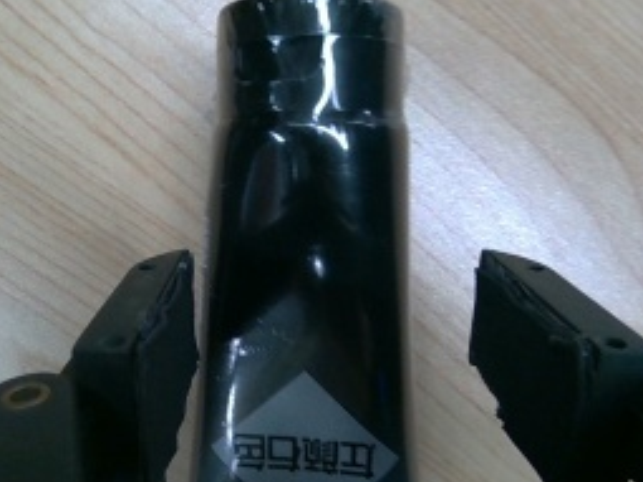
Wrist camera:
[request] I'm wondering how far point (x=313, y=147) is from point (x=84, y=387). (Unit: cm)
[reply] 5.8
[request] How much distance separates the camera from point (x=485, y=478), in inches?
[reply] 5.4
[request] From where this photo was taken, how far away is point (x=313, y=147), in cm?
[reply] 10.2
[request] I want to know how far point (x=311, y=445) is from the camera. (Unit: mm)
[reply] 106
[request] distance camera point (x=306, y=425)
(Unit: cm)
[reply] 10.6
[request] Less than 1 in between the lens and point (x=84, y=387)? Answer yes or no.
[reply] No
